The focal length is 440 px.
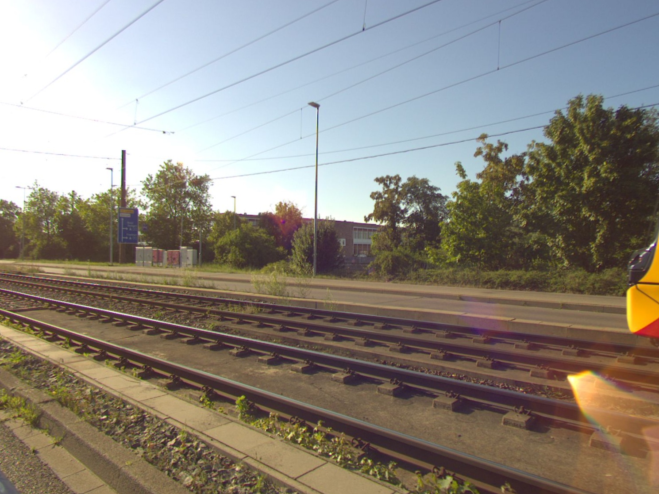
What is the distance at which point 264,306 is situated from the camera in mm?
12507

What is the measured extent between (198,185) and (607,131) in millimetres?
53935

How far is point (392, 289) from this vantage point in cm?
1724

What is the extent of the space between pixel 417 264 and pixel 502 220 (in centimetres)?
394

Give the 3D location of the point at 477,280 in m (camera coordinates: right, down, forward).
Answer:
(5.51, 1.21, 16.54)

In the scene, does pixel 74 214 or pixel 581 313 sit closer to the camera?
pixel 581 313

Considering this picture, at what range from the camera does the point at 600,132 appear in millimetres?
15116

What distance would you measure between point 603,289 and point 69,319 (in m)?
14.9

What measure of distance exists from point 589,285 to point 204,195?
183 feet

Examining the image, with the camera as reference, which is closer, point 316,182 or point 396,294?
point 396,294

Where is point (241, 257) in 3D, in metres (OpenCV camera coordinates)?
(-6.23, 0.69, 31.37)

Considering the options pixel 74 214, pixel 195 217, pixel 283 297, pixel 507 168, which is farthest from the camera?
pixel 74 214

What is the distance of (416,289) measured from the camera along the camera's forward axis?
55.4ft

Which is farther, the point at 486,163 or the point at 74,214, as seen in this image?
the point at 74,214

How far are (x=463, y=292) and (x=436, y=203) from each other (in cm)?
2868

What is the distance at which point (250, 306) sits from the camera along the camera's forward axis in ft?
38.0

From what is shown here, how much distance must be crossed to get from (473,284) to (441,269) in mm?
2348

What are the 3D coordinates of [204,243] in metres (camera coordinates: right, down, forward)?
(-17.19, -0.56, 60.66)

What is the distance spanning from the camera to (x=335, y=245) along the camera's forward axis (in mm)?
22931

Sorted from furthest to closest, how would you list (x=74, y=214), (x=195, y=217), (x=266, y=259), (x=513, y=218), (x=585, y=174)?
(x=74, y=214) → (x=195, y=217) → (x=266, y=259) → (x=513, y=218) → (x=585, y=174)

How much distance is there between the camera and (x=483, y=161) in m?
28.8

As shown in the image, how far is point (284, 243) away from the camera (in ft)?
174

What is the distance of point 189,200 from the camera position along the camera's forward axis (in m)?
60.6
